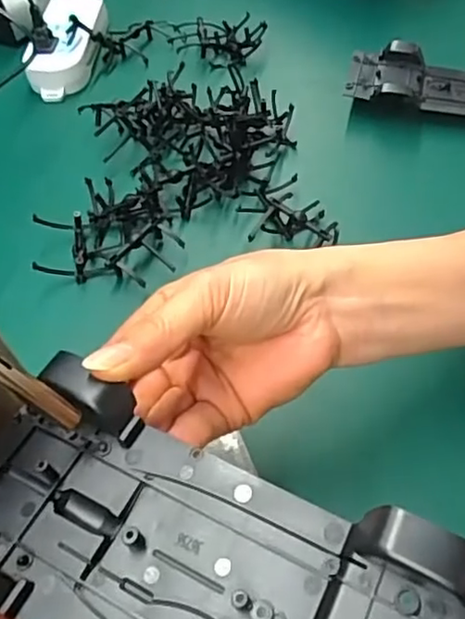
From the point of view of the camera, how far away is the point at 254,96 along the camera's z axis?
49.7 centimetres

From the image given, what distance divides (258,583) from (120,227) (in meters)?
0.31

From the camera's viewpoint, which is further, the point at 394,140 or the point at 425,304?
the point at 394,140

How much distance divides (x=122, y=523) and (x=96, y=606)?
2.4 centimetres

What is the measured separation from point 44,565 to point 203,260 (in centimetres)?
26.8

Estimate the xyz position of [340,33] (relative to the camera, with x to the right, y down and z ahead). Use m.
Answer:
(0.115, -0.294, 0.616)

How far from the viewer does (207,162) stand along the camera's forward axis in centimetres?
48.2

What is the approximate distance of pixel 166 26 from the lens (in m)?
0.61

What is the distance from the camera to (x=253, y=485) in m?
0.21

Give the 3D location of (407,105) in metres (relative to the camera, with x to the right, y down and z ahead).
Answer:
(0.148, -0.173, 0.491)

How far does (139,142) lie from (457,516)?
355mm

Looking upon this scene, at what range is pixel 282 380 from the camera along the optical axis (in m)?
0.27

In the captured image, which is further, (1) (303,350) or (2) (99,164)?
(2) (99,164)

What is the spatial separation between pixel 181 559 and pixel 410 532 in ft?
0.24

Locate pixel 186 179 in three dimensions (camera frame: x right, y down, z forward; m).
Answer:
(-0.034, -0.101, 0.474)

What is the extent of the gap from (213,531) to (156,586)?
0.02 m

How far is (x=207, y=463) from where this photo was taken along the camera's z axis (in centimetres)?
21.9

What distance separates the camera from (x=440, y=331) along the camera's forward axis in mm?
298

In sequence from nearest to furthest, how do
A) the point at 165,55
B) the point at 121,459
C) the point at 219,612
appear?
the point at 219,612 → the point at 121,459 → the point at 165,55

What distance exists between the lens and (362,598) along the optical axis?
185 mm

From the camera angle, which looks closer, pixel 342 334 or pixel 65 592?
pixel 65 592

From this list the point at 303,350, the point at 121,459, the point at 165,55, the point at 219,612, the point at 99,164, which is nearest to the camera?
the point at 219,612

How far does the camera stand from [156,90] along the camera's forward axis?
1.615 feet
